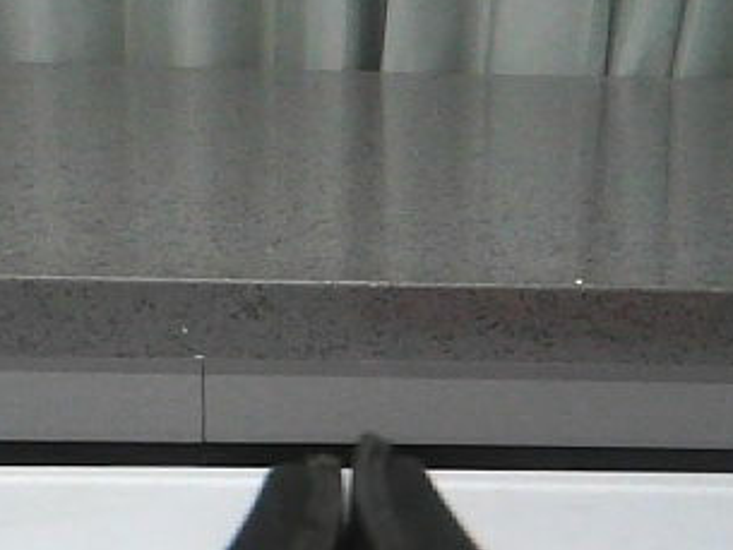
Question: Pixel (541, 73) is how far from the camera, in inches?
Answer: 41.5 inches

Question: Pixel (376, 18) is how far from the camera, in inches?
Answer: 41.5 inches

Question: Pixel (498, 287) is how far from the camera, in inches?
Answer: 21.5 inches

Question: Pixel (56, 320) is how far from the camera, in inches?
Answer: 21.5 inches

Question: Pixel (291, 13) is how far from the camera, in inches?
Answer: 41.6 inches

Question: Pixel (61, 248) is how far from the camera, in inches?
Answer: 22.8 inches

